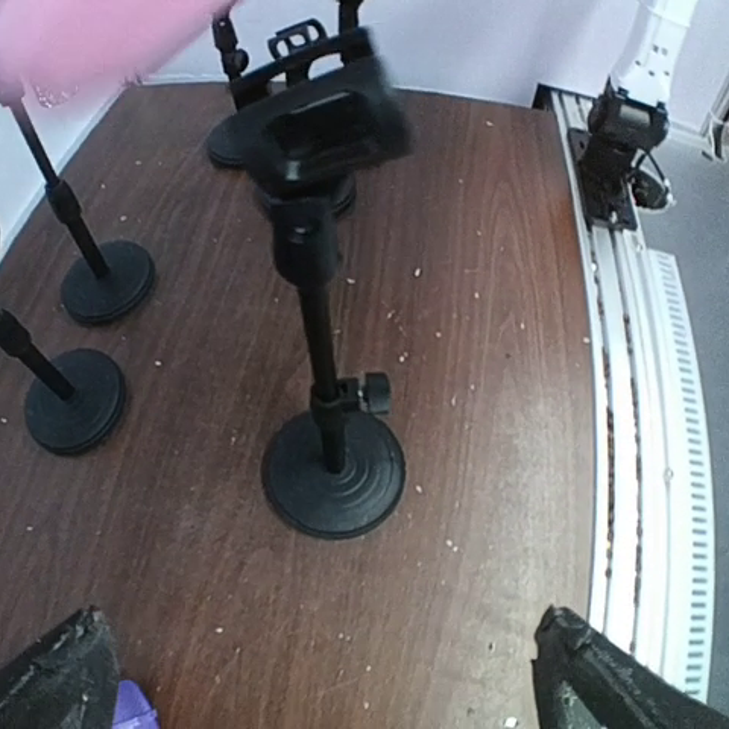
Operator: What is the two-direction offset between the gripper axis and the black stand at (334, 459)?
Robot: The alignment correction needed for the black stand at (334, 459) in the end effector's frame is 0.7 cm to the right and 12.0 cm down.
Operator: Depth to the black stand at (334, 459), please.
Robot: The range from the camera to the black stand at (334, 459) is 37.3 cm.
